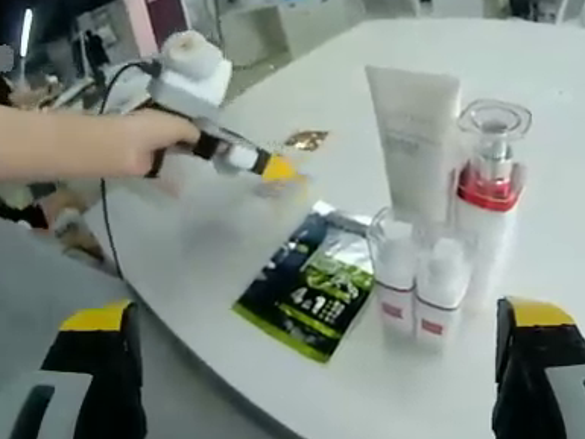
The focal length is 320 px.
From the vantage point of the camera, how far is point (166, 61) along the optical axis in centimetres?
24.9

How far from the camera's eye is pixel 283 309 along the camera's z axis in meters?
0.292

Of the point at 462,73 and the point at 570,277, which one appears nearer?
the point at 570,277

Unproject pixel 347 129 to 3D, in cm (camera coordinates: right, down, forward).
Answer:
(8.6, -14.1, 49.1)

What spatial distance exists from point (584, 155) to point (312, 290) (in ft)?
1.244

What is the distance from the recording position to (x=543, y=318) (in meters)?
0.073

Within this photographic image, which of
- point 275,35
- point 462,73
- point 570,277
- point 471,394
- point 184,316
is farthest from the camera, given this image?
point 275,35

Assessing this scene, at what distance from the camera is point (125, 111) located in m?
0.547

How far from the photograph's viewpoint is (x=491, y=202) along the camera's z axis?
15.1 centimetres

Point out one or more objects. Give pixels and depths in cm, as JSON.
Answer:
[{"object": "pump bottle", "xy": [490, 178], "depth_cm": 14.9}, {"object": "white tube", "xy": [414, 140], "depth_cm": 17.0}, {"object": "green sachet", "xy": [310, 284], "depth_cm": 30.0}]

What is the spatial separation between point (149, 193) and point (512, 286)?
0.545m

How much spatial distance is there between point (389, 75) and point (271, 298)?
0.226 meters

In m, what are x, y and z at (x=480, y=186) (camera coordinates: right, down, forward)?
(0.103, -0.015, 0.155)

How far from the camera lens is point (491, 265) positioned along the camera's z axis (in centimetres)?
18.2

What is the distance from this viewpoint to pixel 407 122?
16.6 centimetres

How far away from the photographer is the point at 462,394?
18.6 cm

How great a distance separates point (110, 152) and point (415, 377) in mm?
313

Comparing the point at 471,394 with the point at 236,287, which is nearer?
the point at 471,394
